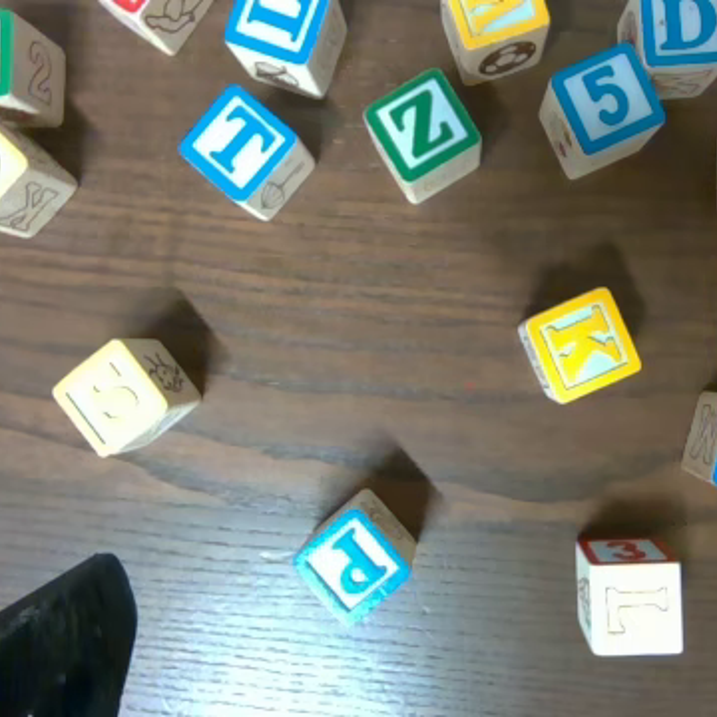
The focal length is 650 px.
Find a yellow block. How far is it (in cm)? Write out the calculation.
Position in the image: (578, 345)
Edges: (535, 366), (626, 326)
Size in the image = sqrt((626 - 535)^2 + (366 - 326)^2) = 99 px
Actual size ≈ 3.3 cm
Depth = focal length * actual size / size in the image = 650 * 3.3 / 99 = 21.7 cm
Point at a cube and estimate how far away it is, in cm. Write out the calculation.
Position in the image: (126, 395)
Edges: (80, 430), (173, 358)
Size in the image = sqrt((173 - 80)^2 + (430 - 358)^2) = 118 px
Actual size ≈ 3.9 cm
Depth = focal length * actual size / size in the image = 650 * 3.9 / 118 = 21.5 cm
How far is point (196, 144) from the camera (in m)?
0.21
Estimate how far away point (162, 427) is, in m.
0.23
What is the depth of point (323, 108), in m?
0.24
